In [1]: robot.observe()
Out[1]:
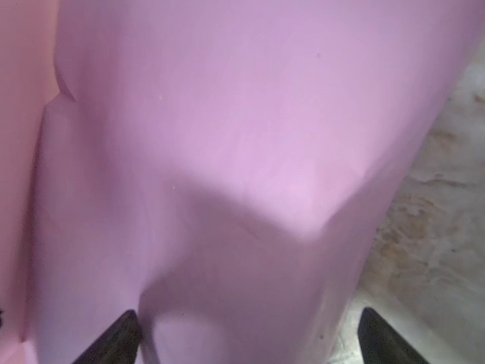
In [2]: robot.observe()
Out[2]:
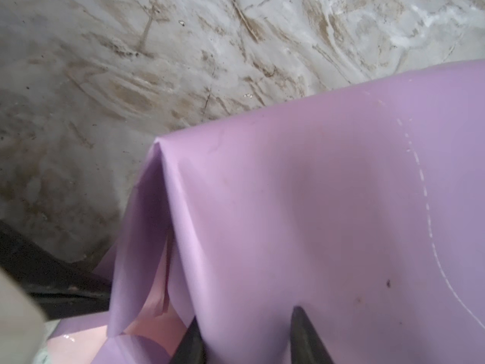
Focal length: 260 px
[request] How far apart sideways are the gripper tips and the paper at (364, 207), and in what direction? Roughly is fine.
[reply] Probably 5 centimetres to the right.
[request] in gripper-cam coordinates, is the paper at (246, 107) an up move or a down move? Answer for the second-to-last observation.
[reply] Looks like up.
